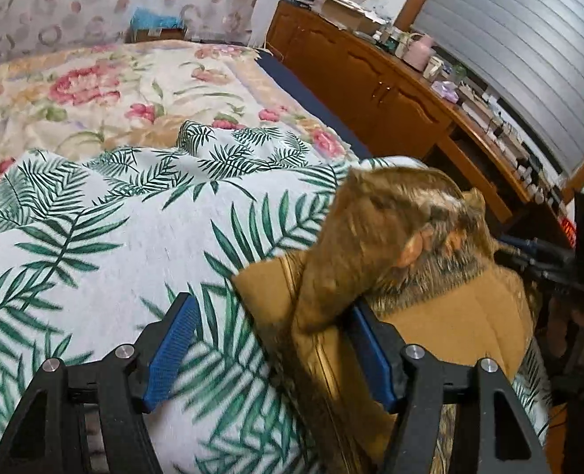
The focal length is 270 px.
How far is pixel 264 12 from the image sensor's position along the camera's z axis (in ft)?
4.89

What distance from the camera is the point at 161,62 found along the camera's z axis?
2.460 feet

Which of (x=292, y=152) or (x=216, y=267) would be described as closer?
(x=216, y=267)

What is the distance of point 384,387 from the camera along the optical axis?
0.07 metres

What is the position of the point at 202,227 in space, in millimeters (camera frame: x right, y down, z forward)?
(-52, -6, 155)

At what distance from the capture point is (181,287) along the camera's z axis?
13.1 cm

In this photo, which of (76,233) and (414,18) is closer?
(76,233)

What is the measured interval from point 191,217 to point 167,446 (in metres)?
0.12

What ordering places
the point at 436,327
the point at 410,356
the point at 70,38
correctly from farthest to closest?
the point at 70,38, the point at 436,327, the point at 410,356

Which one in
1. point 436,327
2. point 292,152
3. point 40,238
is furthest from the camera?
point 292,152

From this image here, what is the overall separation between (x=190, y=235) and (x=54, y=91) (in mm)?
836

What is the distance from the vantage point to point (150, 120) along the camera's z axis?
1.843 feet

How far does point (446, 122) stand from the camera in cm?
102.4

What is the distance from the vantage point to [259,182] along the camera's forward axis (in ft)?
0.63

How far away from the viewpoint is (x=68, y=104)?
0.49m

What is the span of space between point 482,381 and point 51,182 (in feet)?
1.59

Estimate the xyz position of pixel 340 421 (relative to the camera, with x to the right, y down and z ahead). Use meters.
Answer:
(0.022, 0.079, 0.098)

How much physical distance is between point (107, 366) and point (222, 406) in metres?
0.07

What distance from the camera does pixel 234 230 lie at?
0.16 m

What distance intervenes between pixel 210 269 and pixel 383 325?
0.09 meters

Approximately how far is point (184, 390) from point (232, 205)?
0.371ft

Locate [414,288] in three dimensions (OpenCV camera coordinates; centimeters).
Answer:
(7.1, 3.0, 14.6)

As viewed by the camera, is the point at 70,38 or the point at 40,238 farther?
the point at 70,38
